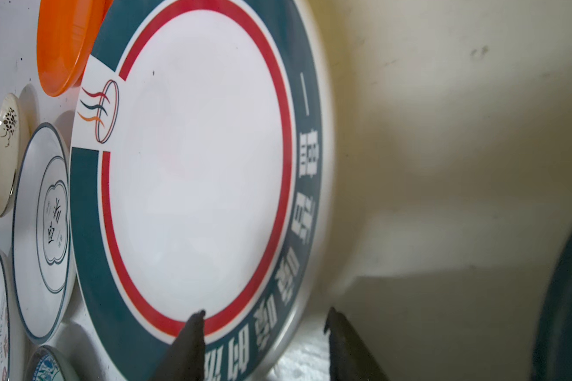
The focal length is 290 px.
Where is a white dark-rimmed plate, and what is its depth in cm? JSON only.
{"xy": [40, 248], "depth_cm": 31.0}
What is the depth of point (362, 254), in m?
0.10
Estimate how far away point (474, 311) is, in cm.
7.7
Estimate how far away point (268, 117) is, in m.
0.12
